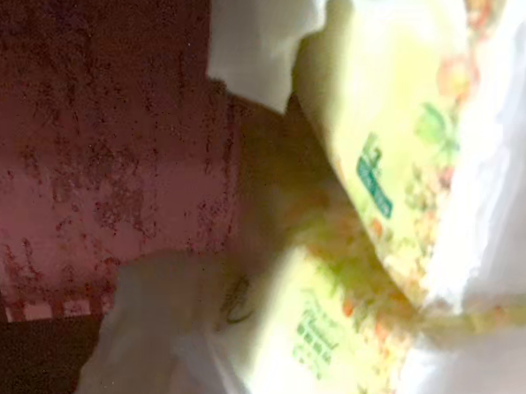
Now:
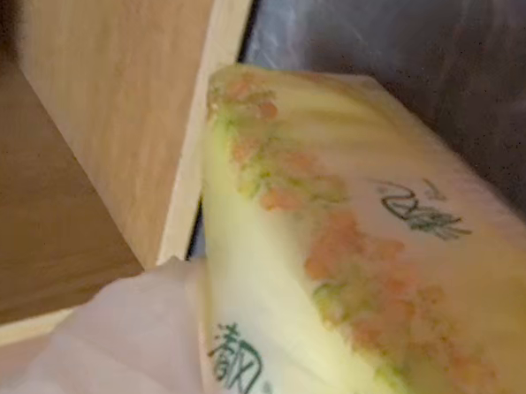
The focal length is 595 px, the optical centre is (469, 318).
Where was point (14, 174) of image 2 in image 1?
out of view
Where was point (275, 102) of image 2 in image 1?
out of view
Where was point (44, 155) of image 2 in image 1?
out of view
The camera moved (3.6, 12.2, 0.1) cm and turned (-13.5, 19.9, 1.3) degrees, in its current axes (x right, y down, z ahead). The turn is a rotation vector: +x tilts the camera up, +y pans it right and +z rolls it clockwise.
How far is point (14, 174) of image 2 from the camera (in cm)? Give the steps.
Match in image 1: out of view, so can't triangulate
Estimated depth ≈ 25.2 cm
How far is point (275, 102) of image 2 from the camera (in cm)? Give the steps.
Match in image 1: out of view, so can't triangulate
Estimated depth ≈ 13.1 cm
